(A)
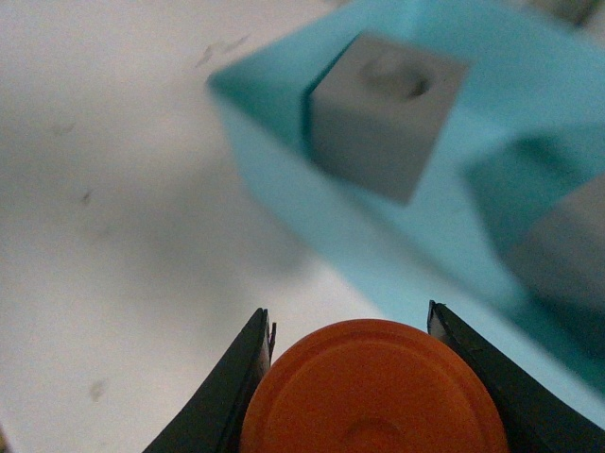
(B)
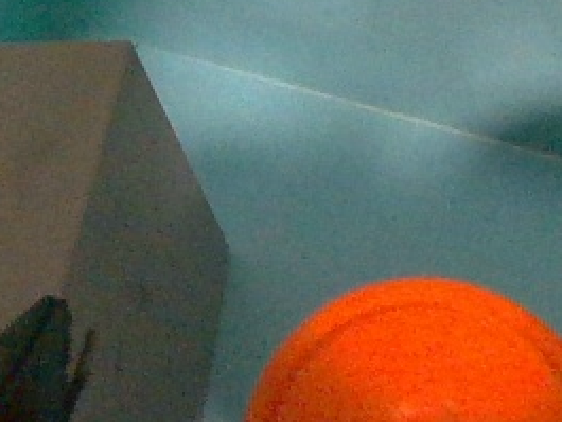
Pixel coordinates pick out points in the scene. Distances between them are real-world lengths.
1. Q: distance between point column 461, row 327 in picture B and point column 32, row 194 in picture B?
7.0 centimeters
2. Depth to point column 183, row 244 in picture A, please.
27.7 centimeters
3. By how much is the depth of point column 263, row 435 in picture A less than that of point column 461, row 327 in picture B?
4.6 centimeters
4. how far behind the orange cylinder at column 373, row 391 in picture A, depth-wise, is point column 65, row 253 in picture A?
19.9 centimeters
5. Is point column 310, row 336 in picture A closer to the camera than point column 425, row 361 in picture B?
yes
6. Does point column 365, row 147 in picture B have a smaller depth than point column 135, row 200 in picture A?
yes
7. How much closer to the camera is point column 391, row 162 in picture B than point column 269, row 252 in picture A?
5.1 centimeters
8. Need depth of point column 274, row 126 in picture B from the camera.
24.1 centimeters
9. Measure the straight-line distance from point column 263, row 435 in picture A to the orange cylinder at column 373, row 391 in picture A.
2.1 centimeters
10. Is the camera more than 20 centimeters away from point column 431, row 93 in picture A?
yes
